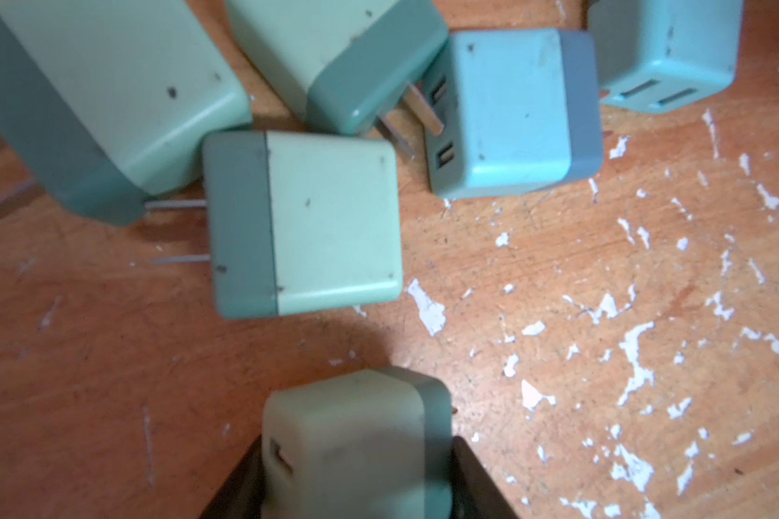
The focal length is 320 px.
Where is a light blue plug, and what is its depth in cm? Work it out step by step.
Position in the image: (509, 85)
Opposite edges: (440, 116), (599, 106)
Span in pixels = √((599 - 440)² + (116 - 106)²) = 159 px
Real span ≈ 4.7 cm
Distance from the camera = focal length × real span / span in pixels = 320 × 4.7 / 159 = 9.5 cm
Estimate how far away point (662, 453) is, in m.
0.133
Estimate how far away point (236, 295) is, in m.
0.070
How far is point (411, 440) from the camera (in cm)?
7.5
